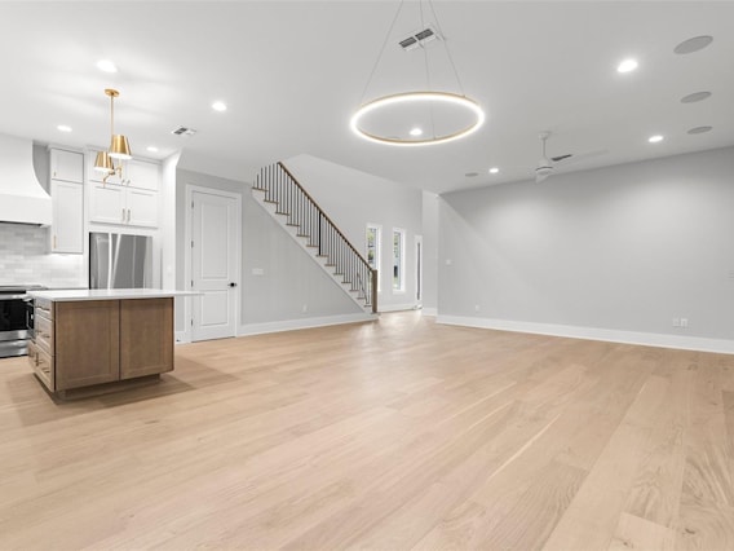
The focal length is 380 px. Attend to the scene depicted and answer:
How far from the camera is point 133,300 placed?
3690mm

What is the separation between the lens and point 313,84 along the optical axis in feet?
12.7

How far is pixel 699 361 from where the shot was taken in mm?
5131

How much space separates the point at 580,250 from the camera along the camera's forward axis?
6.98m

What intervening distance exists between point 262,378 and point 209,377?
1.95 feet

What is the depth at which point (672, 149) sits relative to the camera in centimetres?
579

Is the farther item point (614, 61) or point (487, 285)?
point (487, 285)

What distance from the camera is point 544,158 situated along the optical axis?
18.5ft

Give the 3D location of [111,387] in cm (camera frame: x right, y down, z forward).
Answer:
(-250, 109, 369)

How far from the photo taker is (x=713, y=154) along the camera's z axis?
5795 millimetres

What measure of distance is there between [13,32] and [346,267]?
7331 millimetres

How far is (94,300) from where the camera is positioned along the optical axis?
343 centimetres

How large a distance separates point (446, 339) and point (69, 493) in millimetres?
5540

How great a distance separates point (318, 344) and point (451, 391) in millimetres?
2883

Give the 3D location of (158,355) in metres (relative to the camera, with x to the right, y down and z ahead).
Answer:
(-2.11, 0.80, 3.81)

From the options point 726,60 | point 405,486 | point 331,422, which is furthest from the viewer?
point 726,60

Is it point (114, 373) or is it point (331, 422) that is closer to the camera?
point (331, 422)

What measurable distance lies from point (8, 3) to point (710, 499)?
532 cm

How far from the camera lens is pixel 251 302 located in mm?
7125

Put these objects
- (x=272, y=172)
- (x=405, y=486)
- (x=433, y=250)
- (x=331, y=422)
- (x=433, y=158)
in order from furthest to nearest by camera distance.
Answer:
(x=433, y=250) → (x=272, y=172) → (x=433, y=158) → (x=331, y=422) → (x=405, y=486)

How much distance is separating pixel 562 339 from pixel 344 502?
19.9ft

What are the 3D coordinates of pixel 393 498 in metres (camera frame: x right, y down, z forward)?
(0.13, 1.11, 1.90)

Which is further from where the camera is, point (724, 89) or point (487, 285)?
point (487, 285)
